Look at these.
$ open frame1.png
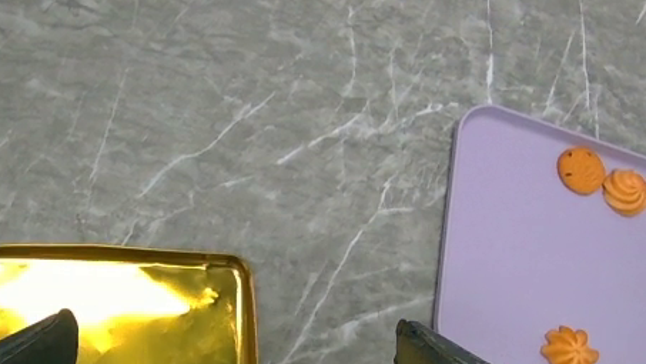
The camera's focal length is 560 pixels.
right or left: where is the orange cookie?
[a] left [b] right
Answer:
[b] right
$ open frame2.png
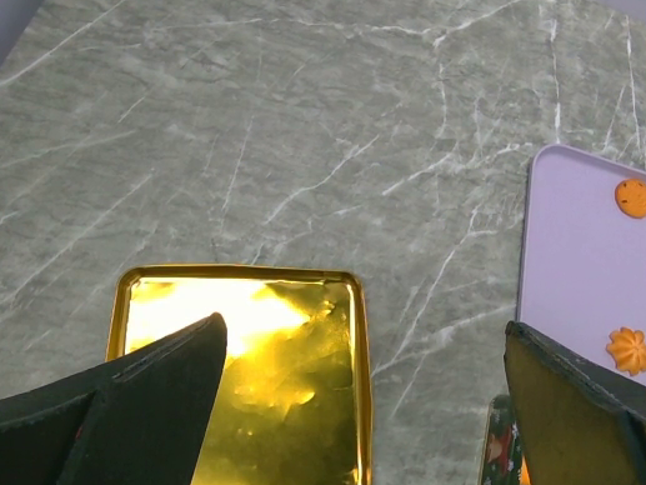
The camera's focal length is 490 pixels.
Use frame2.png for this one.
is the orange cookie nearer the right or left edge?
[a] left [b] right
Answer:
[b] right
